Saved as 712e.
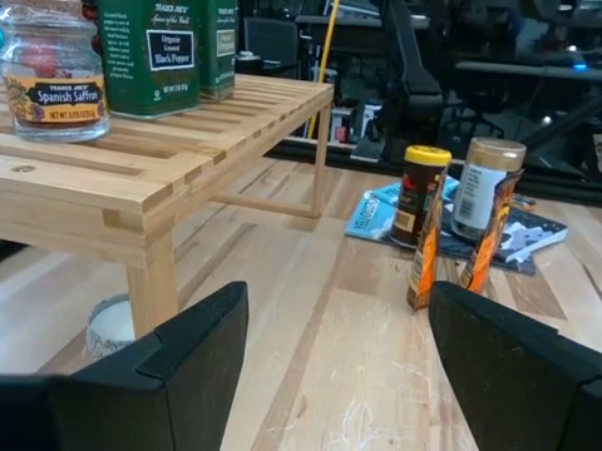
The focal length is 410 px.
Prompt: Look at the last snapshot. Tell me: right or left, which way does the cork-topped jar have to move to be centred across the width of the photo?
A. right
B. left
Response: B.

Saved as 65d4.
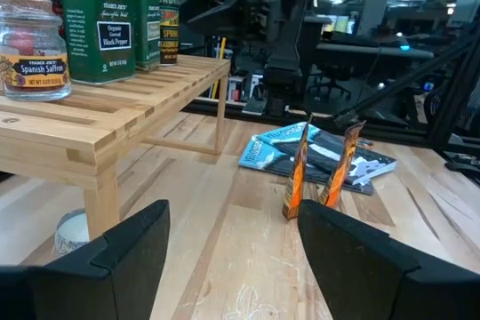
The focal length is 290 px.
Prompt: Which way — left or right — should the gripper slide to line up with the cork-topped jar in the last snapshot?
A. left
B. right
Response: A.

